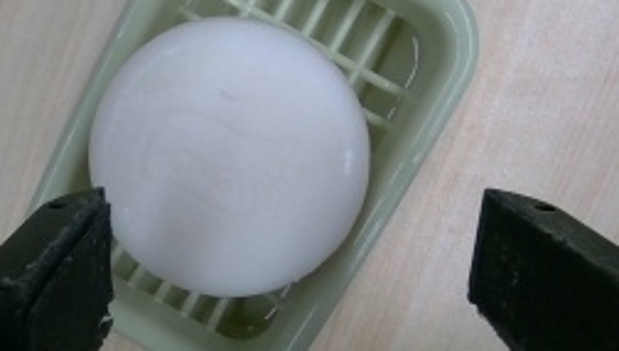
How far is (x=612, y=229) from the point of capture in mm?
175

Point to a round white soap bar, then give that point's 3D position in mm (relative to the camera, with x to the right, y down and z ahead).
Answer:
(232, 155), at (-17, -4, 114)

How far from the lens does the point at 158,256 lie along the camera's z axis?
0.383 ft

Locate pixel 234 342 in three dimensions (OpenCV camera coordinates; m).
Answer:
(-0.021, 0.047, 0.146)

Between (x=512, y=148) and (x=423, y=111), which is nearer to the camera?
(x=423, y=111)

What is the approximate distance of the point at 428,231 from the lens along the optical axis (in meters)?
0.173

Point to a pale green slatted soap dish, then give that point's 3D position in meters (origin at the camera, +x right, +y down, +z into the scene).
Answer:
(426, 11), at (0.030, -0.043, 0.145)

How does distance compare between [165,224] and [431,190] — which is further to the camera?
[431,190]

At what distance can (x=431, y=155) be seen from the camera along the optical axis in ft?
0.558

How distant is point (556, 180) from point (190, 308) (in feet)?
0.386

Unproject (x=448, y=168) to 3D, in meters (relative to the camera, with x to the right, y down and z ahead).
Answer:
(0.042, -0.002, 0.171)

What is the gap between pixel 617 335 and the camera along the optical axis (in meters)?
0.072

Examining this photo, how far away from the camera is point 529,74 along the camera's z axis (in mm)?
169

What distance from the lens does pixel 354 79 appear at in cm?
16.0

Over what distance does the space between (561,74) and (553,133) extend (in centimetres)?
1.8

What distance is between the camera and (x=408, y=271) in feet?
0.571

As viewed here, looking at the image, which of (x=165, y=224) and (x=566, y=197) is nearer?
(x=165, y=224)

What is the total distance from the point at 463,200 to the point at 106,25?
0.124 m

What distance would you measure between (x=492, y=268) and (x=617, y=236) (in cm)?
10.0
